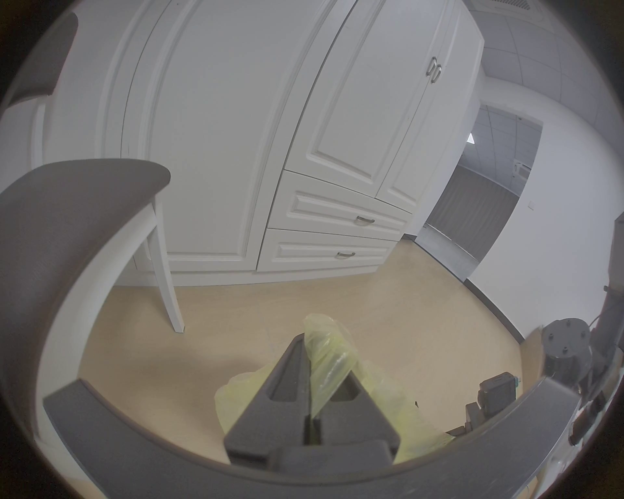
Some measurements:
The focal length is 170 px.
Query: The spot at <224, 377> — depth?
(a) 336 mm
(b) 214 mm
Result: a
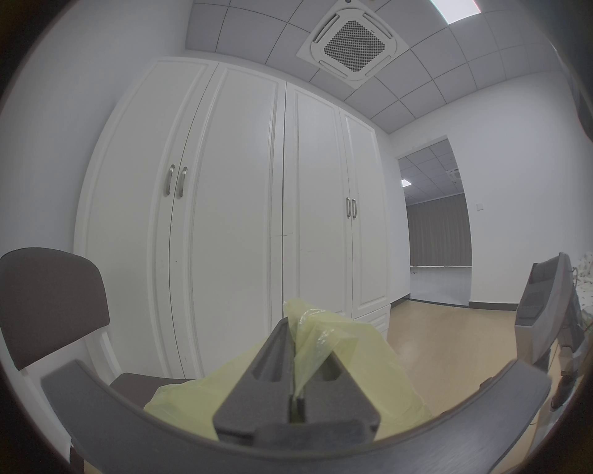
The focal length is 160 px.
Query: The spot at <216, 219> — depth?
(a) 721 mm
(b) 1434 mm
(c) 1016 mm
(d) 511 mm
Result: d
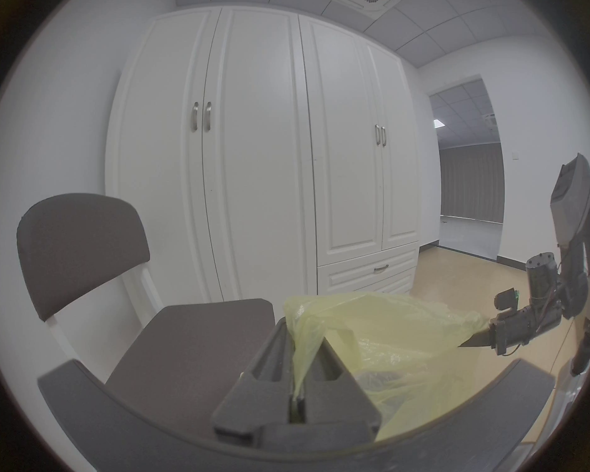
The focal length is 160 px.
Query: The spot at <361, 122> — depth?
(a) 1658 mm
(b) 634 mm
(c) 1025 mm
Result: b
